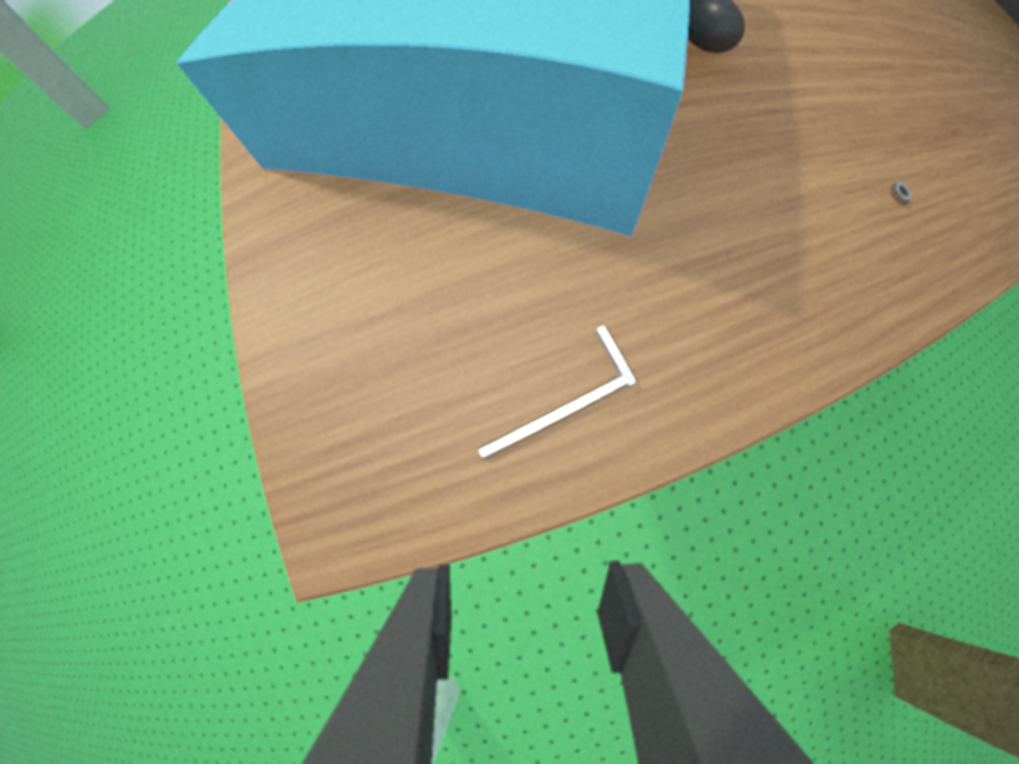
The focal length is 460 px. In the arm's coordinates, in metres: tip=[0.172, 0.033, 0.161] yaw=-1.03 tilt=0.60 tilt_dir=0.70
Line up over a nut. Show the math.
Nut: at (900, 193)
Going straight down, the gripper lands at: (529, 536)
Gap right in the picture ≈ 0.237 m
Gap up in the picture ≈ 0.174 m
Picture right, in the arm's axes = (cos(yaw), sin(yaw)) = (cos(-1.03), sin(-1.03)) = (0.515, -0.857)
Picture up, in the arm's axes = (-sin(yaw), cos(yaw)) = (0.857, 0.515)
Move = gap right × picture right + gap up × picture up = 0.237 × (0.515, -0.857) + 0.174 × (0.857, 0.515) = (0.271, -0.113) m
Target = tip + move = (0.172, 0.033) + (0.271, -0.113) = (0.443, -0.080) m
Distance to move = √(0.271² + (-0.113)²) = 0.294 m
Lined up before the move (within 0.02 m)? 0.294 ≥ 0.02, so no
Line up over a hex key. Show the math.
Hex key: at (570, 406)
Going straight down, the gripper lands at: (529, 536)
Gap right in the picture ≈ 0.017 m
Gap up in the picture ≈ 0.052 m
Picture right, in the arm's axes = (cos(yaw), sin(yaw)) = (cos(-1.03), sin(-1.03)) = (0.515, -0.857)
Picture up, in the arm's axes = (-sin(yaw), cos(yaw)) = (0.857, 0.515)
Move = gap right × picture right + gap up × picture up = 0.017 × (0.515, -0.857) + 0.052 × (0.857, 0.515) = (0.053, 0.012) m
Target = tip + move = (0.172, 0.033) + (0.053, 0.012) = (0.225, 0.045) m
Distance to move = √(0.053² + 0.012²) = 0.054 m
Lined up before the move (within 0.02 m)? 0.054 ≥ 0.02, so no
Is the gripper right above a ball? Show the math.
Ball: at (715, 24)
Going straight down, the gripper lands at: (529, 536)
Gap right in the picture ≈ 0.123 m
Gap up in the picture ≈ 0.269 m
Picture right, in the arm's axes = (cos(yaw), sin(yaw)) = (cos(-1.03), sin(-1.03)) = (0.515, -0.857)
Picture up, in the arm's axes = (-sin(yaw), cos(yaw)) = (0.857, 0.515)
Move = gap right × picture right + gap up × picture up = 0.123 × (0.515, -0.857) + 0.269 × (0.857, 0.515) = (0.294, 0.033) m
Target = tip + move = (0.172, 0.033) + (0.294, 0.033) = (0.466, 0.066) m
Distance to move = √(0.294² + 0.033²) = 0.296 m
Lined up (within 0.02 m)? 0.296 ≥ 0.02, so no
